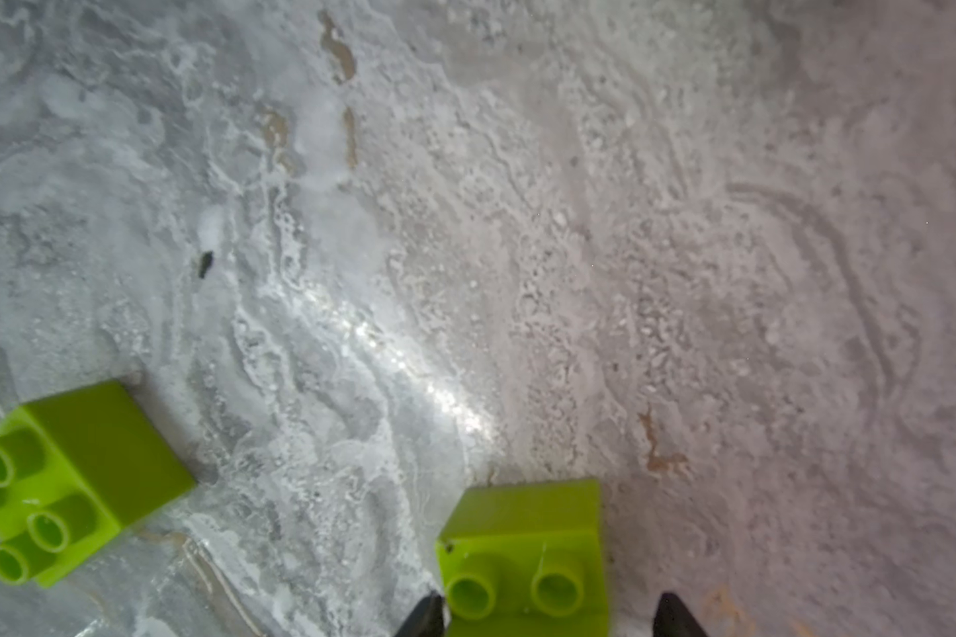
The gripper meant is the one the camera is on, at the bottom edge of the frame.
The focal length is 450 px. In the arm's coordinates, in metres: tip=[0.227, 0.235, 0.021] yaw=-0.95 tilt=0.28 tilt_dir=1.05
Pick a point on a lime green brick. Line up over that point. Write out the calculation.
Lime green brick: at (72, 467)
Where the gripper would land: (545, 621)
Gap right in the picture ≈ -0.100 m
Gap up in the picture ≈ 0.030 m
Picture right, in the arm's axes = (cos(yaw), sin(yaw)) = (cos(-0.95), sin(-0.95)) = (0.582, -0.813)
Picture up, in the arm's axes = (-sin(yaw), cos(yaw)) = (0.813, 0.582)
Move = gap right × picture right + gap up × picture up = -0.100 × (0.582, -0.813) + 0.030 × (0.813, 0.582) = (-0.034, 0.099) m
Target = tip + move = (0.227, 0.235) + (-0.034, 0.099) = (0.193, 0.334) m
Distance to move = √((-0.034)² + 0.099²) = 0.105 m
Lined up before moving (within 0.02 m)? 0.105 ≥ 0.02, so no
